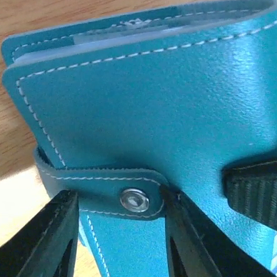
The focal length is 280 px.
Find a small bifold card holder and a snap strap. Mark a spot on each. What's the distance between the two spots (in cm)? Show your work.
Small bifold card holder: at (165, 102), depth ≈ 7.0 cm
Snap strap: at (135, 201), depth ≈ 8.7 cm
Offset in the image plane ≈ 3.1 cm
Depth offset = 8.7 - 7.0 = 1.7 cm
Straight-line distance = √(offset in the image plane² + depth offset²) = √(3.1² + 1.7²) = 3.5 cm
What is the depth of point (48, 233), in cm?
6.8
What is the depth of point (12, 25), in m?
0.093
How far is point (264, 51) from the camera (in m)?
0.061
